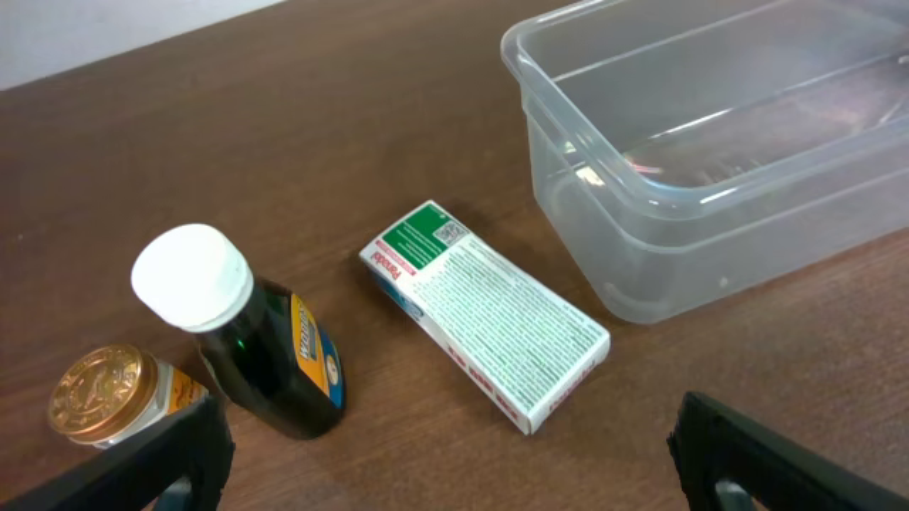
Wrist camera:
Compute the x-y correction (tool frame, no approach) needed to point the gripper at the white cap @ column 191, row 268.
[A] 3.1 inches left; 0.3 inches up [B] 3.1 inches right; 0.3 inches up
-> A
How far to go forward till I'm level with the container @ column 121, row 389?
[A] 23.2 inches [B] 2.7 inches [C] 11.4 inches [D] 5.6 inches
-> B
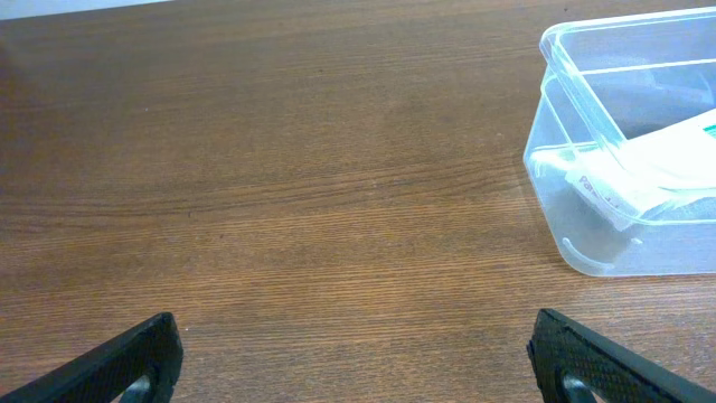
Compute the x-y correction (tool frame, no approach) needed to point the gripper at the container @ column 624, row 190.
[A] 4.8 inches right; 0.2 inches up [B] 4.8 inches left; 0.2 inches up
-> A
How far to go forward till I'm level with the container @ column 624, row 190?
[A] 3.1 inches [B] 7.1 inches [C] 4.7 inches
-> A
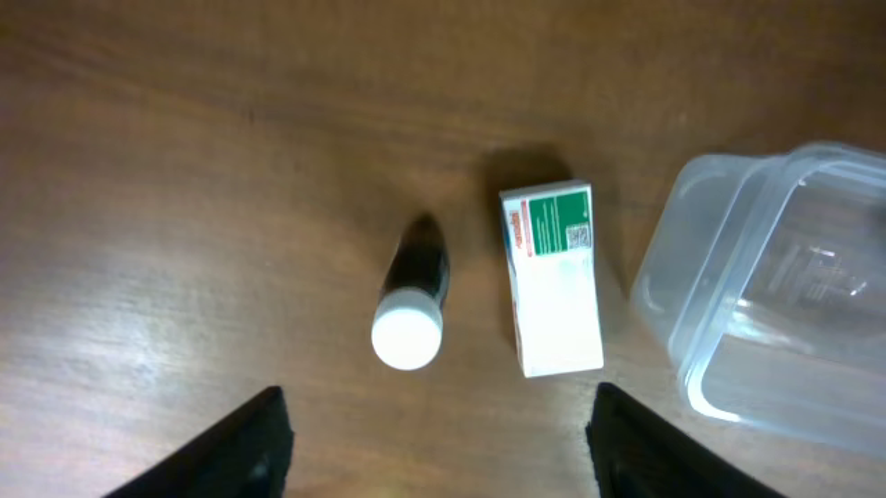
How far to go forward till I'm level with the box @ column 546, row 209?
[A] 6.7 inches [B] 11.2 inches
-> A
